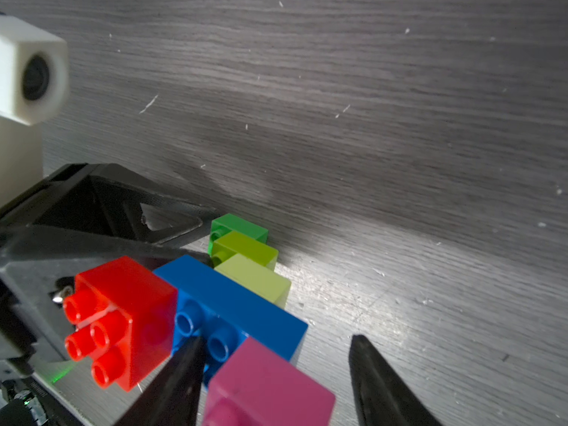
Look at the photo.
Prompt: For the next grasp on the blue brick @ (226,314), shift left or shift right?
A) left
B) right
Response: A) left

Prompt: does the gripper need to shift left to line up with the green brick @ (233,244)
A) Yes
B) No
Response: A) Yes

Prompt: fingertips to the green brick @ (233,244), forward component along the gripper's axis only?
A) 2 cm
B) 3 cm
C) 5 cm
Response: C) 5 cm

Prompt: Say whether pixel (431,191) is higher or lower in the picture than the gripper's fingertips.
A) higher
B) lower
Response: A) higher

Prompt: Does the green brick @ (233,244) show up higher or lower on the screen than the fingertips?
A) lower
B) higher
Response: B) higher

